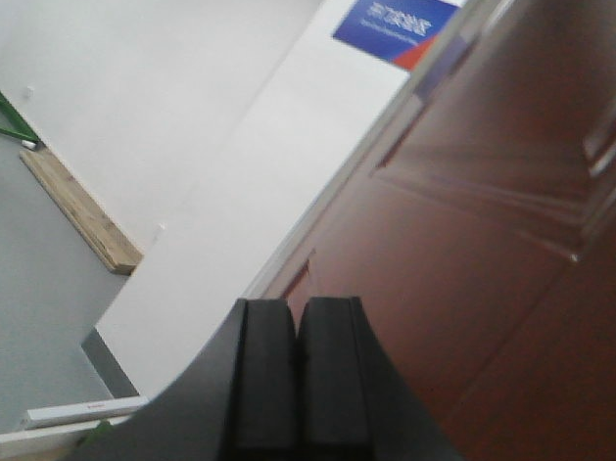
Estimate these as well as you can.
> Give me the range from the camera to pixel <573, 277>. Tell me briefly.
Pixel <573, 277> has a depth from the camera of 0.204 m.
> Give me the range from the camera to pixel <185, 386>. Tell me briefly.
Pixel <185, 386> has a depth from the camera of 0.077 m.
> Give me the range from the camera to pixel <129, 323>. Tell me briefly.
Pixel <129, 323> has a depth from the camera of 2.327 m.
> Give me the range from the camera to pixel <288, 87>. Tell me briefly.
Pixel <288, 87> has a depth from the camera of 2.085 m.
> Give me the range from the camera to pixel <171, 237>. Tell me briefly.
Pixel <171, 237> has a depth from the camera of 2.208 m.
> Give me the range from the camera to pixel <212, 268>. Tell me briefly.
Pixel <212, 268> has a depth from the camera of 2.132 m.
